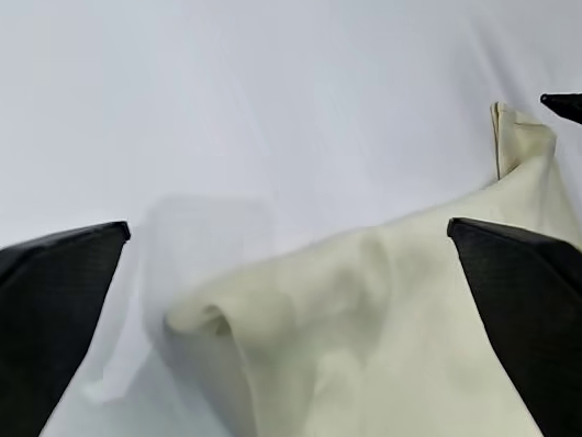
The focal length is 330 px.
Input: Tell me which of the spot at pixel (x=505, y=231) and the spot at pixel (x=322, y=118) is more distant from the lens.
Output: The spot at pixel (x=322, y=118).
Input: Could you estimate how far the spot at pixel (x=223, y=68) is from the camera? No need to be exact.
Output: 15 centimetres.
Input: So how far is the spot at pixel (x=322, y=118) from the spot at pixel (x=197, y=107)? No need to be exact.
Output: 6 centimetres.
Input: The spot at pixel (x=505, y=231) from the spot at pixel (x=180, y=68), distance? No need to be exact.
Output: 14 centimetres.
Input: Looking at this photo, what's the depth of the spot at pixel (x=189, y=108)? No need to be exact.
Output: 14 centimetres.
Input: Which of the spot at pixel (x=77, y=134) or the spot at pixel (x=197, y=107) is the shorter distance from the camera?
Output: The spot at pixel (x=77, y=134).
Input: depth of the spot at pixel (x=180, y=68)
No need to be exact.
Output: 14 centimetres.
